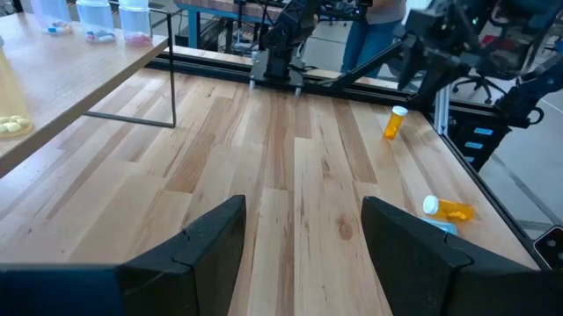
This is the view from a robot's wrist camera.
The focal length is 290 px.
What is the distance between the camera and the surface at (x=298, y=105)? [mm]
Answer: In this image, the depth of the surface at (x=298, y=105) is roughly 611 millimetres.
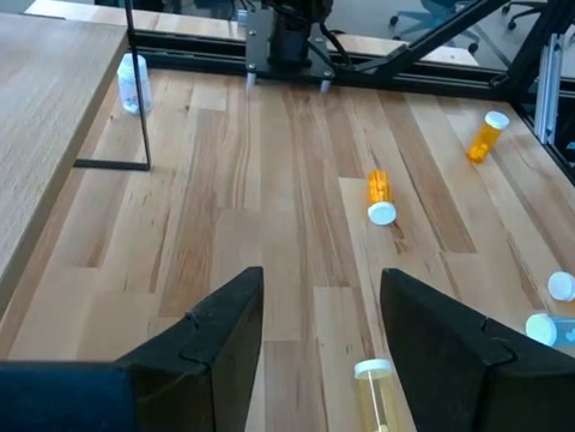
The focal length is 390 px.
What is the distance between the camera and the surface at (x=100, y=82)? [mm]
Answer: In this image, the depth of the surface at (x=100, y=82) is roughly 249 millimetres.
